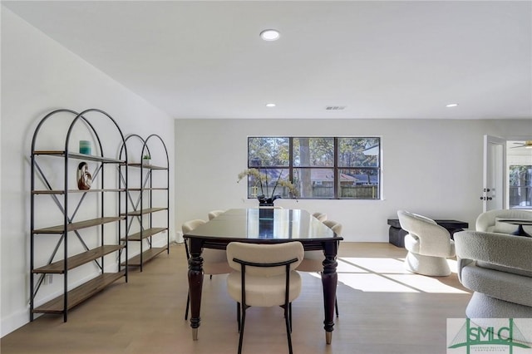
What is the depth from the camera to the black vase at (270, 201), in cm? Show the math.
Edge pixels: (257, 197), (280, 197)
Actual span across the view ≈ 31.5 cm
Span in the image = 280 - 257 = 23 px
Focal length ≈ 270 px
Depth = focal length × actual span / span in the image = 270 × 31.5 / 23 = 369.8 cm
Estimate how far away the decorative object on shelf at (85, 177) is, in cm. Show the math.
Edge pixels: (84, 161), (84, 190)
Actual span across the view ≈ 27.9 cm
Span in the image = 190 - 161 = 29 px
Depth = focal length × actual span / span in the image = 270 × 27.9 / 29 = 259.8 cm
